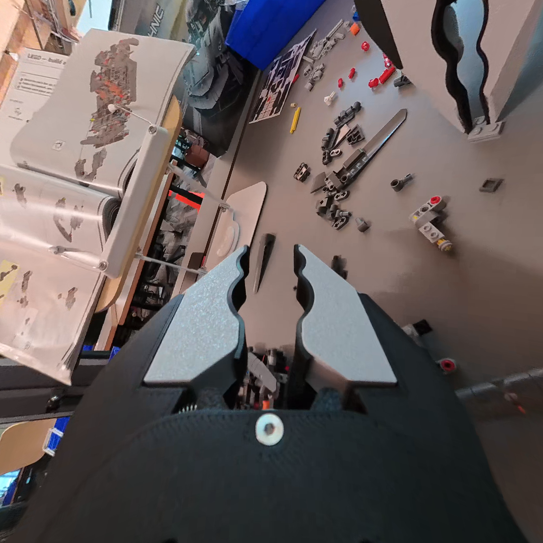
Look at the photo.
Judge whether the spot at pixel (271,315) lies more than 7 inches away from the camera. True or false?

True.

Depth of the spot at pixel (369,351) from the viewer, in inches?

I'd estimate 2.8 inches.

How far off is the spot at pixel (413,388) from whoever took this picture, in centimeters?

I'd estimate 6.1 centimeters.

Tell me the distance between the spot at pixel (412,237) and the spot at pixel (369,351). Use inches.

Roughly 5.6 inches.

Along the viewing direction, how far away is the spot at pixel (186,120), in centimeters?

I'd estimate 56.1 centimeters.

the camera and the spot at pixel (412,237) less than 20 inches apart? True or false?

True.

